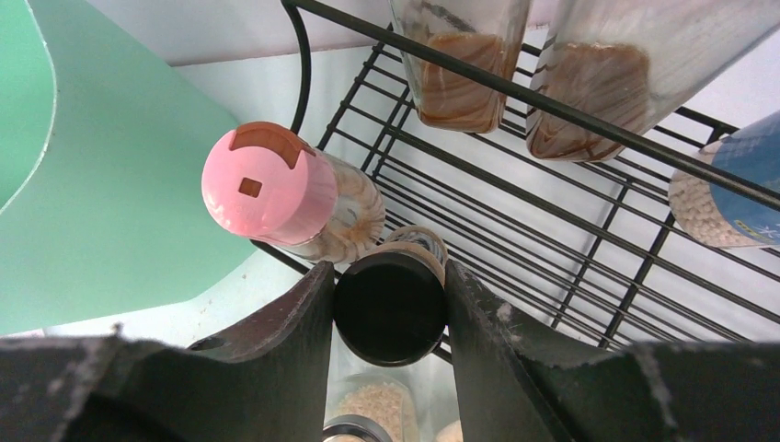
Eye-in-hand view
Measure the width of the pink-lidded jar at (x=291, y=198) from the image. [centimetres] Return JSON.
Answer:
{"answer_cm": 4.3}
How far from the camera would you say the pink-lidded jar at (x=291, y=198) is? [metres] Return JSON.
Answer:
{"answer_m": 0.152}
